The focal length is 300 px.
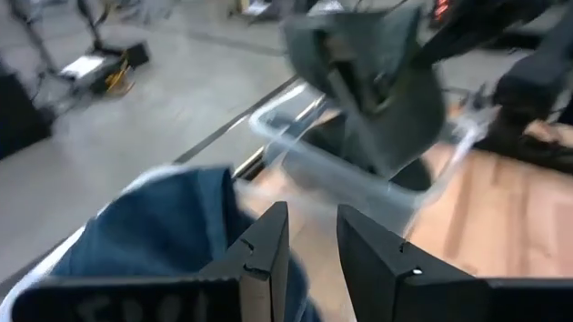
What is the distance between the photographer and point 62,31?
3.625m

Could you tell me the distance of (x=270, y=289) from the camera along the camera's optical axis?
6.1cm

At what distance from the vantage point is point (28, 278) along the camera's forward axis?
0.740ft

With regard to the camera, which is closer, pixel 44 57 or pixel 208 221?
pixel 208 221

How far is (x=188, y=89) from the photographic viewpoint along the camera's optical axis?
273.1 centimetres

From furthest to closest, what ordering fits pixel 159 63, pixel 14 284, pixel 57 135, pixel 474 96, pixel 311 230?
pixel 159 63 → pixel 57 135 → pixel 14 284 → pixel 474 96 → pixel 311 230

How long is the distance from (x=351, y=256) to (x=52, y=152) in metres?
2.556

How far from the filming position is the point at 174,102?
2554 millimetres

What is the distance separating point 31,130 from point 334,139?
2.462 m

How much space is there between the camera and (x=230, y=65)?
3.140 meters

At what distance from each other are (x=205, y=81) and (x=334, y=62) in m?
2.768

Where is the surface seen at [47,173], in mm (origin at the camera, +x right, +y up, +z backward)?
(-1525, -79, -1874)

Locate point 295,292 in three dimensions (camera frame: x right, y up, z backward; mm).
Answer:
(9, -133, -295)

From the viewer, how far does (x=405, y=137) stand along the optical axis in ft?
1.175

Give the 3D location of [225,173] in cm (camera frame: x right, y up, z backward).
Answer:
(-6.0, -1.2, -28.7)

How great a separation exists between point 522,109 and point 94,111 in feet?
9.328

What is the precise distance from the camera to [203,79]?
2877 mm

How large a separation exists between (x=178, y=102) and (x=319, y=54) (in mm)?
2483

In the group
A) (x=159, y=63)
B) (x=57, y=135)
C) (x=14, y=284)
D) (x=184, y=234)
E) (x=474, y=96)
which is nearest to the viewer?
(x=184, y=234)

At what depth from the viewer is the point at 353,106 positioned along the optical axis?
32.4 centimetres

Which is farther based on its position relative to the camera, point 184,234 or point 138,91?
point 138,91

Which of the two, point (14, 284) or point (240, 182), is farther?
point (14, 284)

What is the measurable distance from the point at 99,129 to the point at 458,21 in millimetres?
2520
